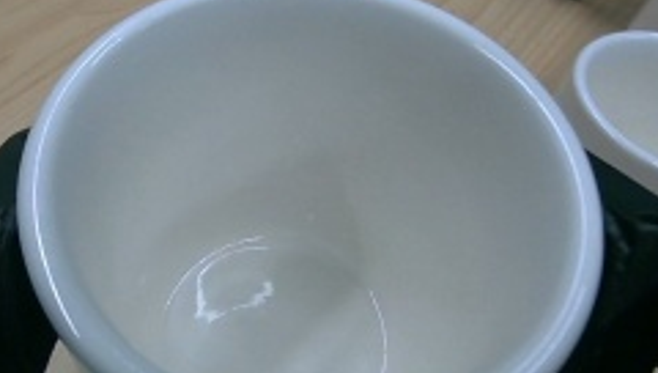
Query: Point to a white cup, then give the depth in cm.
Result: 308,231, 12.4 centimetres
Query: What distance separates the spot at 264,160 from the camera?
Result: ~11.1 centimetres.
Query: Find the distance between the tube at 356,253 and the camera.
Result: Not in the image.
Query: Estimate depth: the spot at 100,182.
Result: ~8.7 centimetres.
